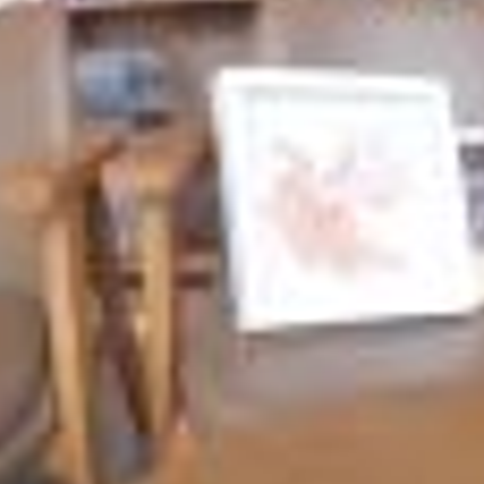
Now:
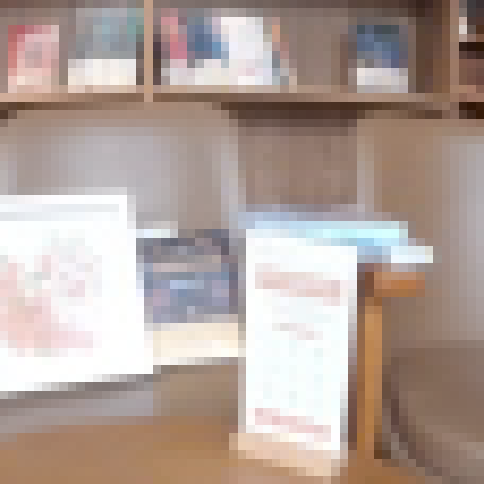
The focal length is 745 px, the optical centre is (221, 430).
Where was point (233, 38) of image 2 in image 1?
out of view
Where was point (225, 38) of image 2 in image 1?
out of view
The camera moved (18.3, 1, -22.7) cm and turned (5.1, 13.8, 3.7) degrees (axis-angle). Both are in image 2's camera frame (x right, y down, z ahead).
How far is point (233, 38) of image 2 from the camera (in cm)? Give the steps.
In image 1: out of view, so can't triangulate
Estimated depth ≈ 184.6 cm
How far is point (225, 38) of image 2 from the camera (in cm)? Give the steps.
In image 1: out of view, so can't triangulate
Estimated depth ≈ 184.3 cm
